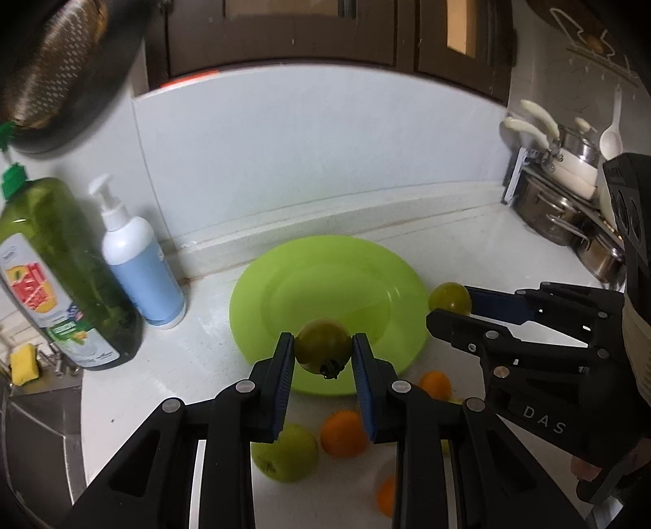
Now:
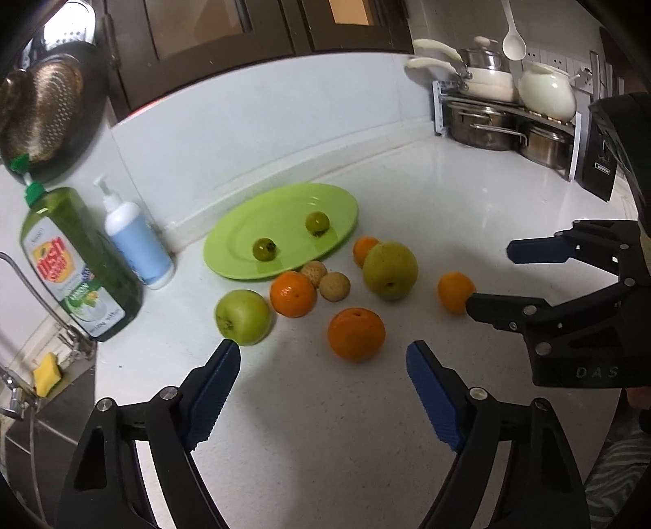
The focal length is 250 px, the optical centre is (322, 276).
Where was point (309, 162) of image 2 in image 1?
[376, 209]
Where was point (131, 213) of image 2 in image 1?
[140, 240]
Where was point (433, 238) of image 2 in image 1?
hidden
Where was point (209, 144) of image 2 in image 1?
[264, 155]
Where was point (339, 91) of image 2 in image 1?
[433, 132]
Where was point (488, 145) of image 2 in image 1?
[551, 236]
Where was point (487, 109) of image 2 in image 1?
[564, 200]
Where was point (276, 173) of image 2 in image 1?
[335, 214]
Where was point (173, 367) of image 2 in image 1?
hidden
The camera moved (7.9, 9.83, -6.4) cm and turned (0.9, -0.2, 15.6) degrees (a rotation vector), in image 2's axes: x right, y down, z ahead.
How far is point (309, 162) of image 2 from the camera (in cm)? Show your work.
In image 1: (376, 209)
Lens distortion: too large to triangulate
Depth: about 43.9 cm
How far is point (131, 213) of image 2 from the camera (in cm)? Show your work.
In image 1: (140, 240)
Lens distortion: too large to triangulate
Depth: about 24.9 cm
